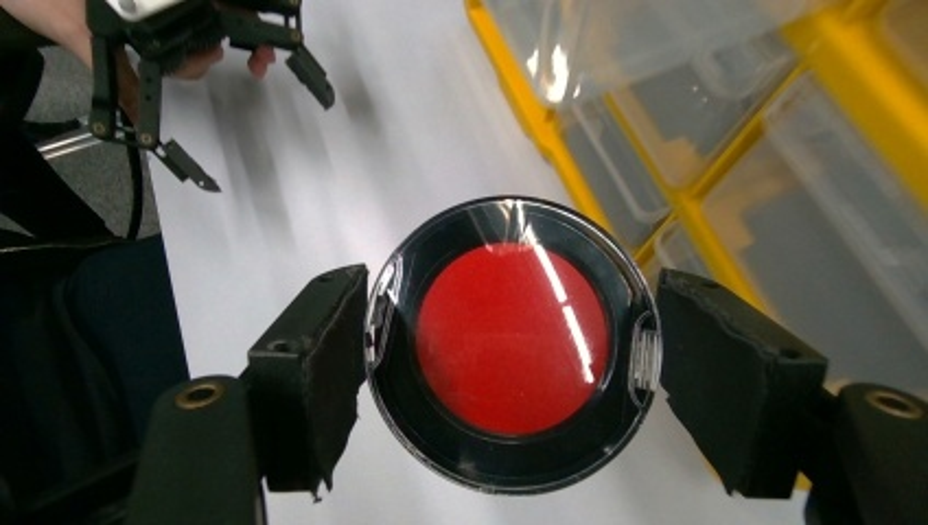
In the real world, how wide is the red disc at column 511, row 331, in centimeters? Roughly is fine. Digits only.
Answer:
3
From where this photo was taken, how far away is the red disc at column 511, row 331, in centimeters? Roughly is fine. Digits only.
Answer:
8
